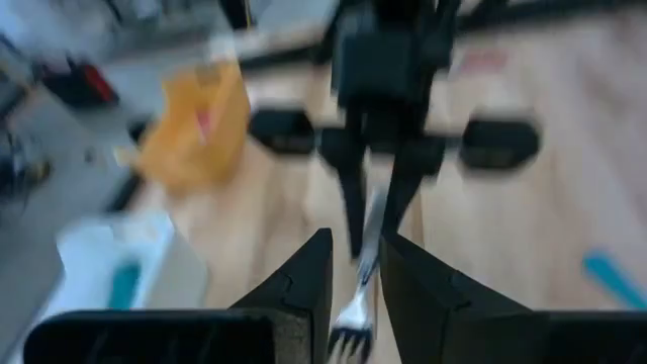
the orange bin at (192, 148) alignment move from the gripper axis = left by 171 mm, then down by 36 mm
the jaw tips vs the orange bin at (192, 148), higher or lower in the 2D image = lower
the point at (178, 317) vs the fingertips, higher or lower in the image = lower
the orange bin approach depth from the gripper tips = 283 mm
